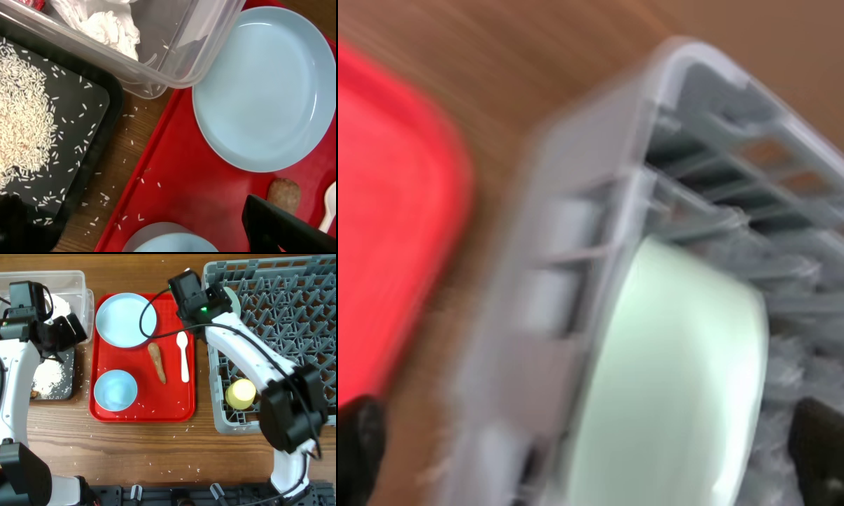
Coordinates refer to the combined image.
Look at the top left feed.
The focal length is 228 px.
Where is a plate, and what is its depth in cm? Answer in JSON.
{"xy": [264, 84], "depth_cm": 27.3}
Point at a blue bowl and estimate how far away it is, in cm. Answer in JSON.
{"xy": [170, 239], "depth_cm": 22.5}
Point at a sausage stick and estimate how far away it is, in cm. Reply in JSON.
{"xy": [285, 192], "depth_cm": 26.8}
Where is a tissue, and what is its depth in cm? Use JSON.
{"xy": [102, 25], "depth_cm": 21.7}
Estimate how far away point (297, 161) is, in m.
0.27
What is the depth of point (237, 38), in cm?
25.9
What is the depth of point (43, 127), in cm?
23.4
